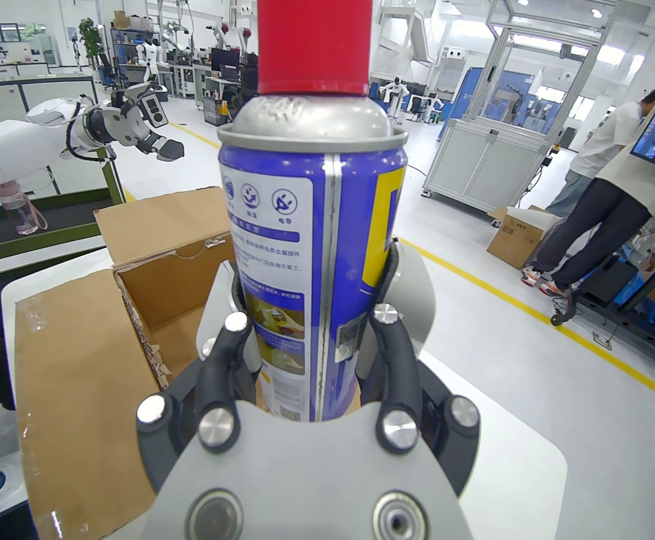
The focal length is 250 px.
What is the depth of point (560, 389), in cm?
112.1
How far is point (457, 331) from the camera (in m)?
1.34
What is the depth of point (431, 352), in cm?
121.7
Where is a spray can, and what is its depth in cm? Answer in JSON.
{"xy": [314, 246], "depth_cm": 7.5}
